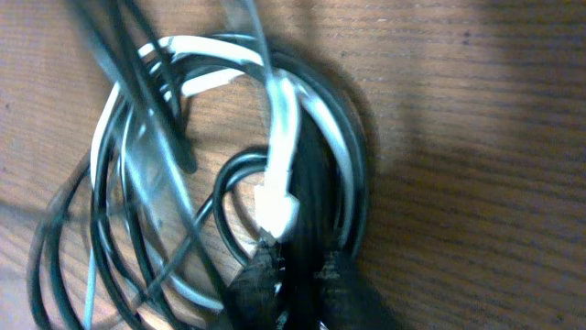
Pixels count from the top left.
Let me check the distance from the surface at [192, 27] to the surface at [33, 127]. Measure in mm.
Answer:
Approx. 127 mm
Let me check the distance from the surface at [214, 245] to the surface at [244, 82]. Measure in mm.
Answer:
Approx. 67 mm
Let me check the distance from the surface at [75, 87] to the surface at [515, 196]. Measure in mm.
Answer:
Approx. 205 mm
